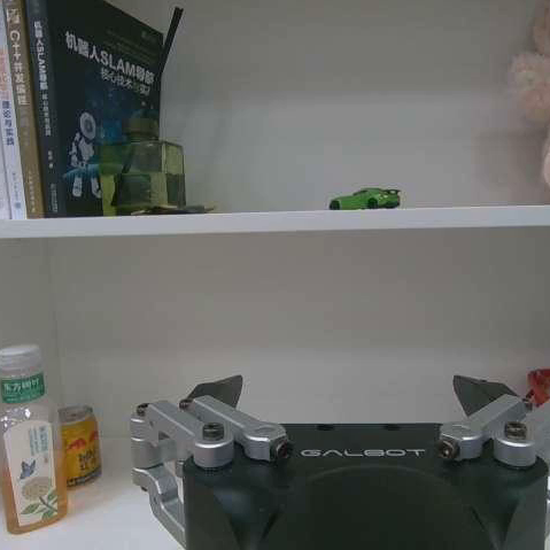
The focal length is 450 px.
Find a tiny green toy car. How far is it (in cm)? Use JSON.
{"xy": [371, 199], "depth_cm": 47.4}
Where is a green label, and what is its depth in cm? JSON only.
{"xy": [21, 389], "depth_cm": 49.0}
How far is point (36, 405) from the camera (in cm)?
50.2
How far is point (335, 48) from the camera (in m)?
0.616
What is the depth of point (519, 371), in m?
0.659
